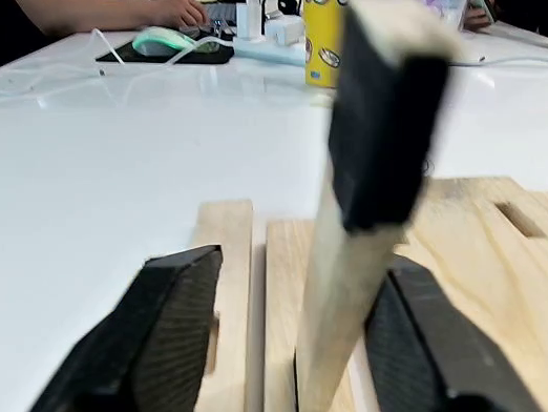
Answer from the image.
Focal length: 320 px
the short crossbar located at <360, 221> range from camera	2.1 inches
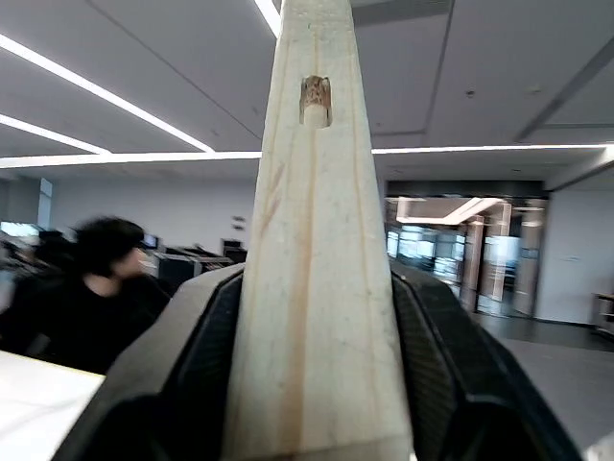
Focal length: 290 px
the loose wooden leg located at <317, 192> range from camera	3.5 inches
